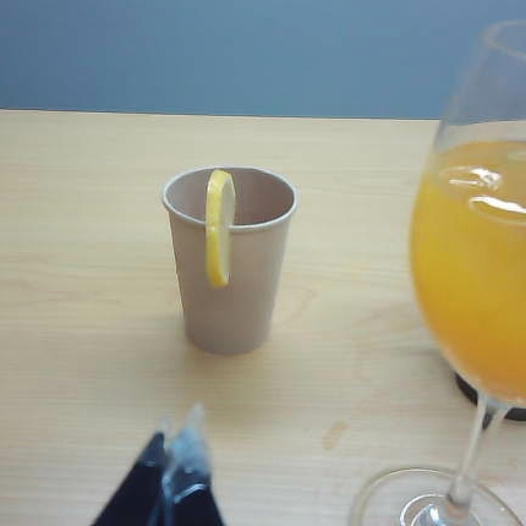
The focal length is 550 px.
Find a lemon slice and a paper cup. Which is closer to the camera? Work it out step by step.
Lemon slice: at (220, 192), depth ≈ 25.0 cm
Paper cup: at (226, 318), depth ≈ 30.3 cm
Depths: 25.0 < 30.3
Closer to the camera: lemon slice
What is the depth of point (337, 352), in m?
0.326
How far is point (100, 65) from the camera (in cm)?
67.8
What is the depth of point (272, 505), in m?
0.242
